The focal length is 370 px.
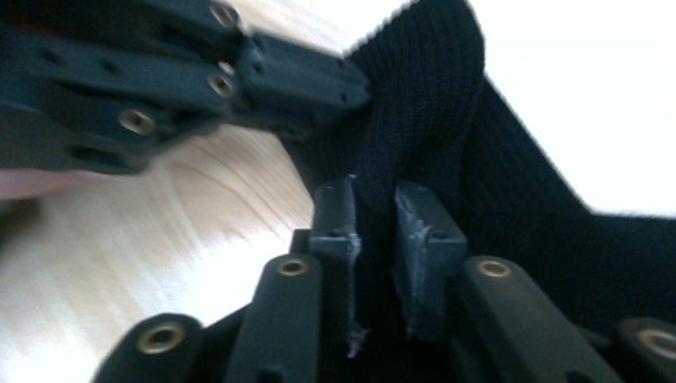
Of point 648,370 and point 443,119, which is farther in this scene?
point 443,119

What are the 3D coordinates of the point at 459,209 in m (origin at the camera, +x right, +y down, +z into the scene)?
(0.035, 0.005, 0.105)

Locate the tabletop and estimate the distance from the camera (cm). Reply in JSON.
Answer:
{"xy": [187, 221], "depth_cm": 15.1}

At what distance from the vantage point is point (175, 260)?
14.7cm

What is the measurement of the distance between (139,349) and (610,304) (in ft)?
0.342

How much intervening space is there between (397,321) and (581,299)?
47 mm

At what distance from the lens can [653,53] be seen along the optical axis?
0.124m

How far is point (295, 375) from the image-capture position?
0.154 feet

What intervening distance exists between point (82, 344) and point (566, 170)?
192mm

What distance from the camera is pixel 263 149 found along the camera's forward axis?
0.494 ft

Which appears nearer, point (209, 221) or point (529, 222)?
point (529, 222)

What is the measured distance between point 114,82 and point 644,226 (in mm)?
135

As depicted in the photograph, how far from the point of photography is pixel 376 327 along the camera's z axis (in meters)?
0.094

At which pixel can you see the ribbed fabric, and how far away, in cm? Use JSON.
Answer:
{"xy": [451, 102], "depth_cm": 9.7}

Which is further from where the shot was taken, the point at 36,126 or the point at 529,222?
the point at 529,222

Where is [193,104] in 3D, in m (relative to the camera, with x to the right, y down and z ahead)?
(-0.037, -0.022, 0.094)

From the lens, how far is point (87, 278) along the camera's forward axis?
156mm

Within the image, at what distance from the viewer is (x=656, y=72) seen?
0.122 metres

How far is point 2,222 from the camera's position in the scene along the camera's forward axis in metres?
0.175
